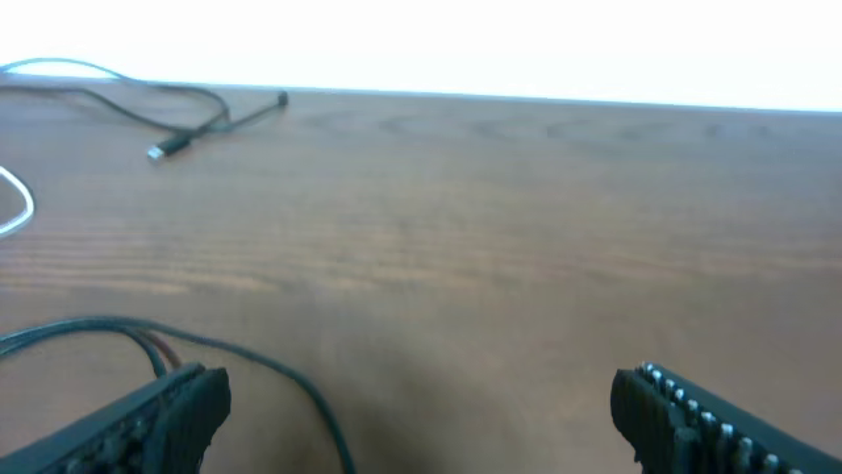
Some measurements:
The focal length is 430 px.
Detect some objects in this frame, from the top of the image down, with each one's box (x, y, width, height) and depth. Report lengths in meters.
black usb cable: [0, 58, 288, 103]; 0.472 m
white cable: [0, 166, 36, 72]; 0.333 m

